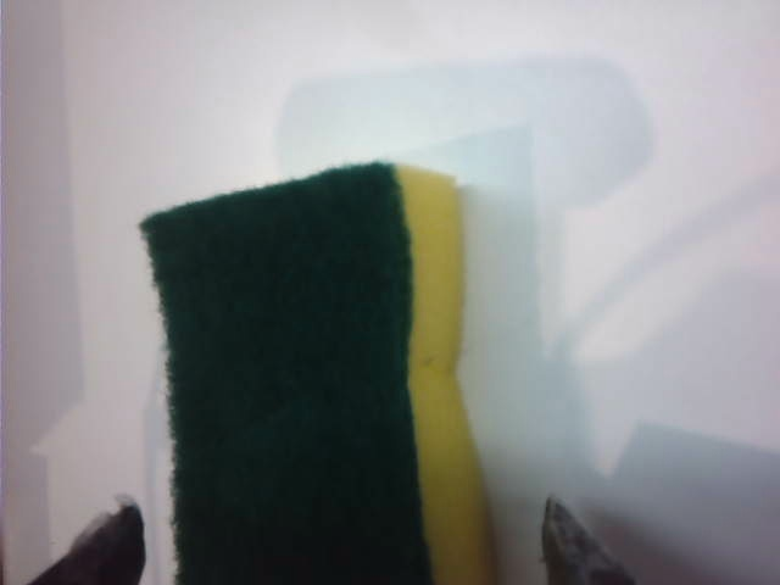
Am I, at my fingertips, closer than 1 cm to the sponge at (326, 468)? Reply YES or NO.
NO
